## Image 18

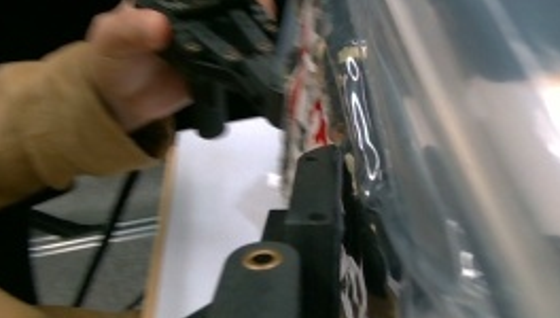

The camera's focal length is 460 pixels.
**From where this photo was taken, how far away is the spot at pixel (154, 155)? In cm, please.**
Depth: 39.7 cm.

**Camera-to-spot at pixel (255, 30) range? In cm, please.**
26.9 cm.

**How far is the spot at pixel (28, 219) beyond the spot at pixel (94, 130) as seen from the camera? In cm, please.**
by 17.5 cm

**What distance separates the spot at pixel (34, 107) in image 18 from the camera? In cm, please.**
Depth: 38.6 cm.

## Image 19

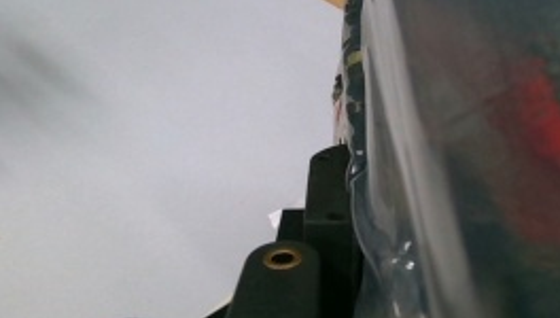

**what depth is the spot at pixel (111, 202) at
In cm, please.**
Roughly 39.1 cm.

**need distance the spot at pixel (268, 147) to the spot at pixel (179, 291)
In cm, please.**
I'd say 14.3 cm.

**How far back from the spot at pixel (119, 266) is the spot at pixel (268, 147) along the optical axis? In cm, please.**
Estimated 6.2 cm.

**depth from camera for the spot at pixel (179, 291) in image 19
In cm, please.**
Maybe 33.8 cm.

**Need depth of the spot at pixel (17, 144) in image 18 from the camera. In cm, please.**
Looks like 40.1 cm.

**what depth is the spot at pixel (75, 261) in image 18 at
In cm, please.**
It's about 143.5 cm away.

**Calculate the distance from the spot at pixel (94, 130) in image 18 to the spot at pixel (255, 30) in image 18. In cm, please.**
I get 17.1 cm.

